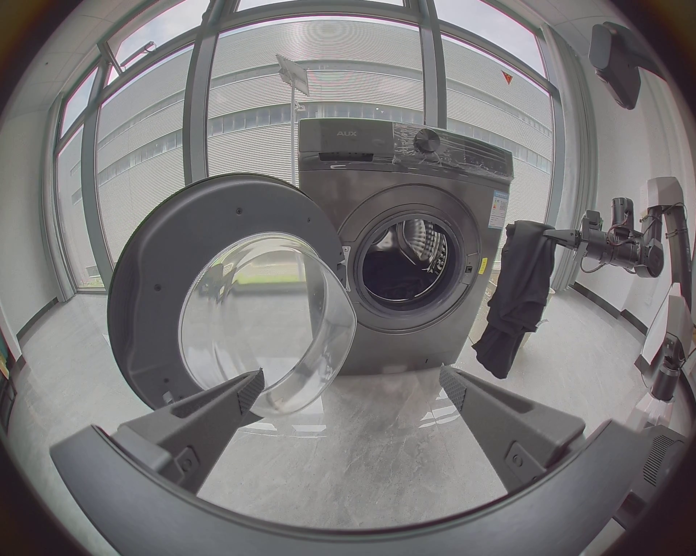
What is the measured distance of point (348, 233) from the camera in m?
0.46

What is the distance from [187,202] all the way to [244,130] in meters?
1.18

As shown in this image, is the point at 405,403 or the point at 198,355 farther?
the point at 405,403

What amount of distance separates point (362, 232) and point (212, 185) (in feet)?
1.14

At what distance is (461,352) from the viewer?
0.78 m

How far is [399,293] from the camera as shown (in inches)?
25.68

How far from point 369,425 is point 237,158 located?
4.849 ft

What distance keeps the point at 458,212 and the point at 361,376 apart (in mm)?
662

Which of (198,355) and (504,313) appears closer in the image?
(198,355)

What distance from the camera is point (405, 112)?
0.89 meters

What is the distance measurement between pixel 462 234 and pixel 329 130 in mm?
435

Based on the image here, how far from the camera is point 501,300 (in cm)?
33.8

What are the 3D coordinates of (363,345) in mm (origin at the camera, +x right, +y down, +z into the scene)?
(55, 235, 616)

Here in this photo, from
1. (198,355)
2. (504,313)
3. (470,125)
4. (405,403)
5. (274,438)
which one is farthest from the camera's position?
(470,125)

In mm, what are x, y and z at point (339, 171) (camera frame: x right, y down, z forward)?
(-17, -238, 391)

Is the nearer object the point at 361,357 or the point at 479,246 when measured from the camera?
the point at 479,246

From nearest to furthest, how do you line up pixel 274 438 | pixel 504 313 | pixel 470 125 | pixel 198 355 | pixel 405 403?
pixel 198 355 → pixel 504 313 → pixel 274 438 → pixel 405 403 → pixel 470 125

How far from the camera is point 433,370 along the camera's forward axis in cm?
70.2

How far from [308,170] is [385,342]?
561 millimetres

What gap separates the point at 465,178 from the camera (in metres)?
0.40

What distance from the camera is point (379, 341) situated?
24.05 inches

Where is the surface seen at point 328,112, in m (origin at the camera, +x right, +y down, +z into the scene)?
(-0.110, -0.958, 0.872)

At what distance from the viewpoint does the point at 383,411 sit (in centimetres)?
55.7
